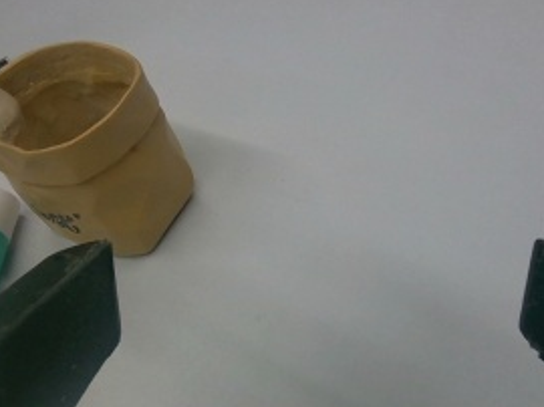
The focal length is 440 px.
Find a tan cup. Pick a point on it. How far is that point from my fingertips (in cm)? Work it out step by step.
Where the fingertips would meet: at (311, 254), depth ~ 11.2 cm
Tan cup: at (91, 164), depth ~ 16.6 cm
Ahead = object depth - fingertip depth = 16.6 - 11.2 = 5.4 cm
Right of the fingertips ~ -7.9 cm
Down from the fingertips ~ -3.1 cm
Total distance = sqrt(ahead**2 + right**2 + down**2) = sqrt(5.4**2 + (-7.9)**2 + (-3.1)**2) = 10.1 cm
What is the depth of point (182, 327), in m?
0.191
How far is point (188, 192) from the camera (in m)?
0.226
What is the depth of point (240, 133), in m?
0.257
